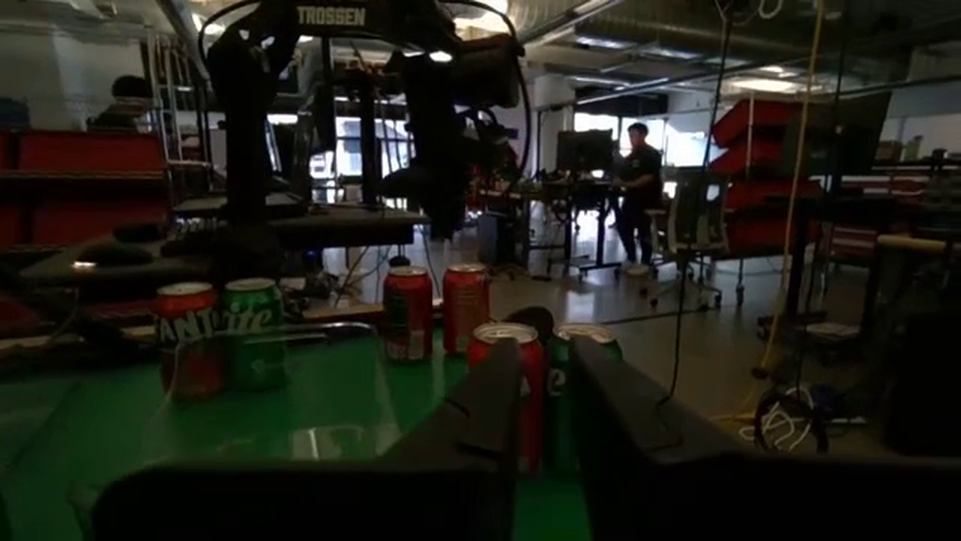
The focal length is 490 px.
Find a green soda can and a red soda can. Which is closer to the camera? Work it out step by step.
Green soda can: at (559, 433), depth ~ 41.3 cm
Red soda can: at (409, 298), depth ~ 63.9 cm
Depths: 41.3 < 63.9
Answer: green soda can
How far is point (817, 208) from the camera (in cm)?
289.8
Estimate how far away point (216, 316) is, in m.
0.544
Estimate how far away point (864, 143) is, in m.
2.798
